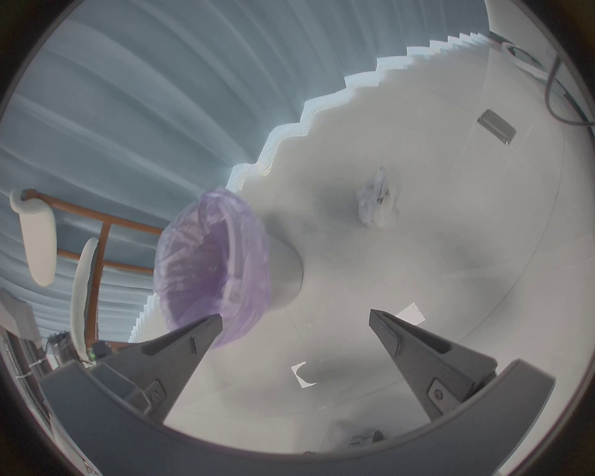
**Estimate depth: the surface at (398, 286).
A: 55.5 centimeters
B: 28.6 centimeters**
B

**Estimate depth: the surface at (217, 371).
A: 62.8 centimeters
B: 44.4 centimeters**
B

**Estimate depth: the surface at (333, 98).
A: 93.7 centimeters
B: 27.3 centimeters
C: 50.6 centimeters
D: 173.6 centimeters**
C

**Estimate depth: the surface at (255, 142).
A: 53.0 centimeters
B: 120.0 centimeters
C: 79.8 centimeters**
A

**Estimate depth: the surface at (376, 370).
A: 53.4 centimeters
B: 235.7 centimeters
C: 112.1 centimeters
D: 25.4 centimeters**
D

